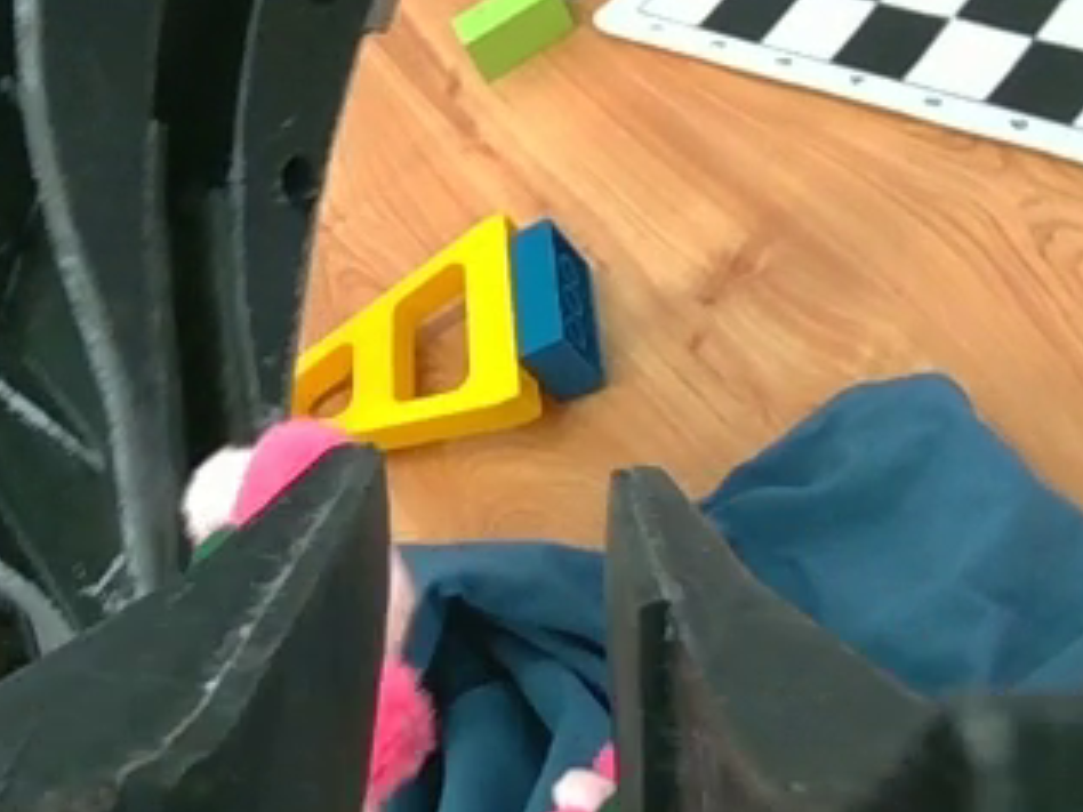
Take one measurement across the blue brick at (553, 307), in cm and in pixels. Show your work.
Actual size: about 7.0 cm
Edge pixels: (542, 221), (566, 397)
Size in pixels = sqrt((566 - 542)^2 + (397 - 221)^2) = 178 px
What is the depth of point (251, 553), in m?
0.111
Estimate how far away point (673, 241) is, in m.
0.578
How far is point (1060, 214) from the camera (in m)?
0.508
